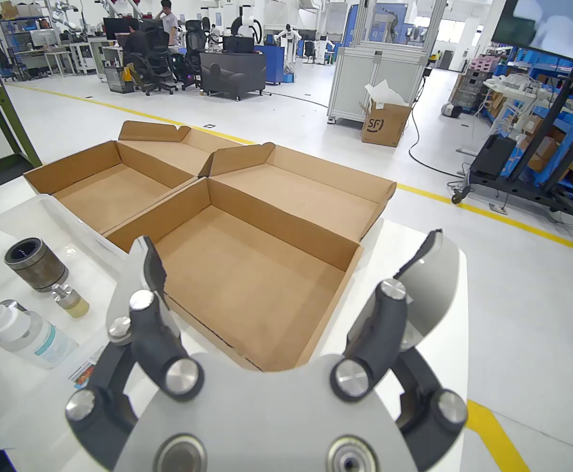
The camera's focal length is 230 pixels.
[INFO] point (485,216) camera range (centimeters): 158
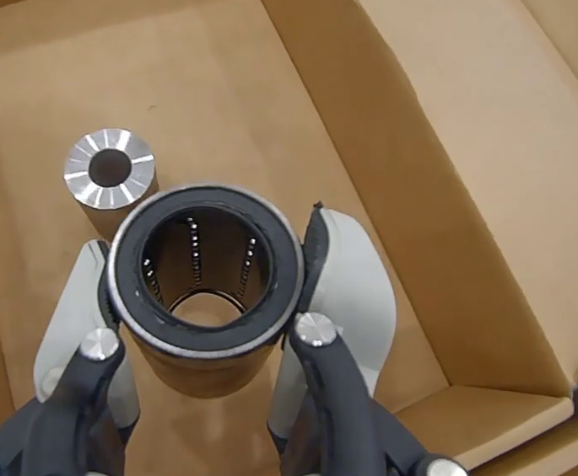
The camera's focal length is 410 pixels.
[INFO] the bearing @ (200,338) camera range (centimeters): 10
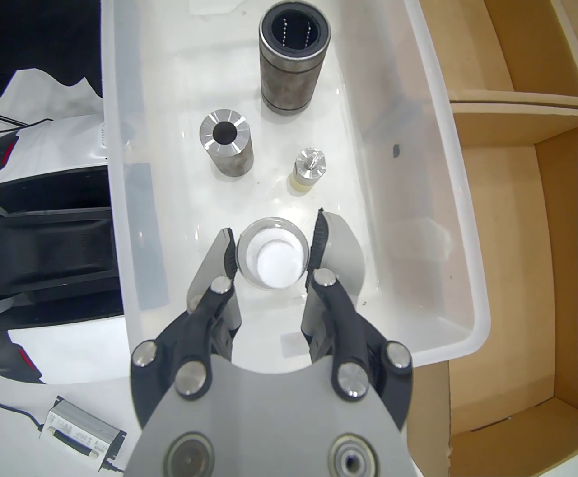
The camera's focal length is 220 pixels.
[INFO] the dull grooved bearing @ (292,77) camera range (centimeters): 16
